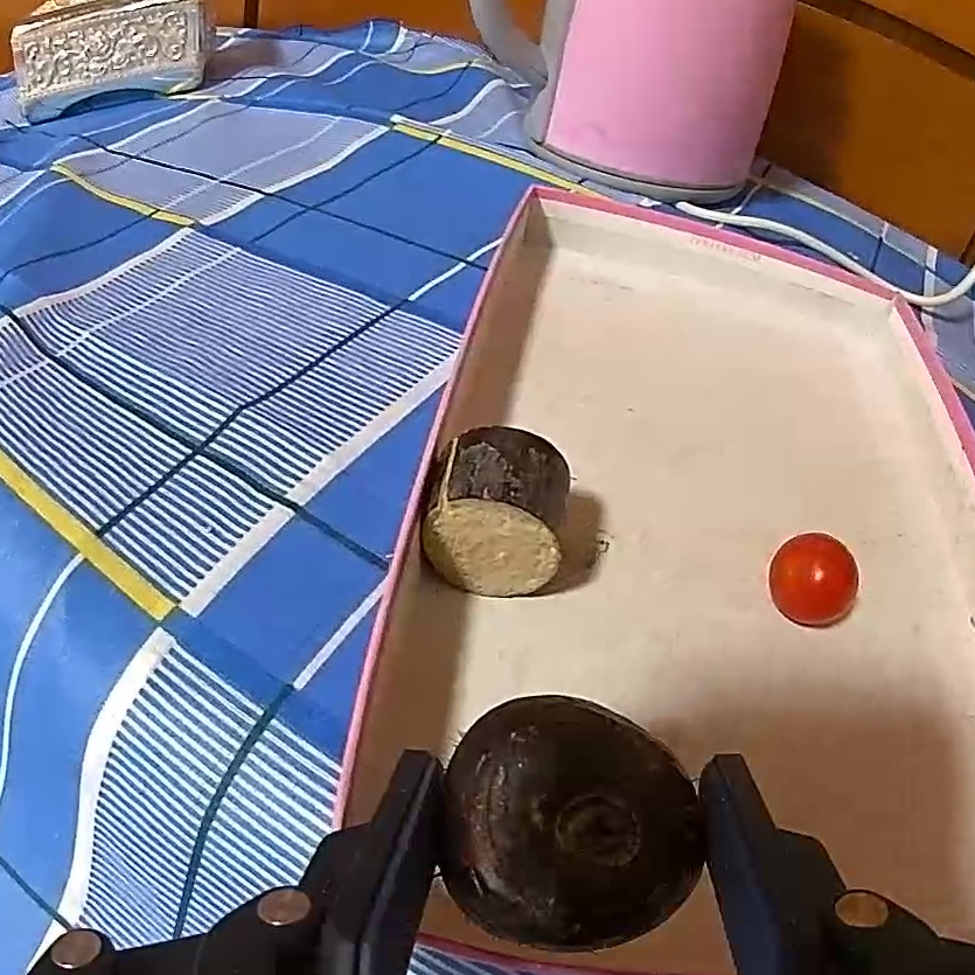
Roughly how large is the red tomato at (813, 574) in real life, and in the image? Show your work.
Real size ~ 2.7 cm
Endpoints: (813, 533), (813, 628)
Size in pixels = 628 - 533 = 95 px
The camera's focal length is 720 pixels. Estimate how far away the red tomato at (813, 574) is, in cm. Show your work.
Depth = focal length * real size / size in pixels = 720 * 2.7 / 95 = 20.5 cm
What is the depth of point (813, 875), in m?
0.081
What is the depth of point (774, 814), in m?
0.167
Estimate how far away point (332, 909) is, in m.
0.074
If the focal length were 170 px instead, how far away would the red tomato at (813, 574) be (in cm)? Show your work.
Depth = focal length * real size / size in pixels = 170 * 2.7 / 95 = 4.8 cm
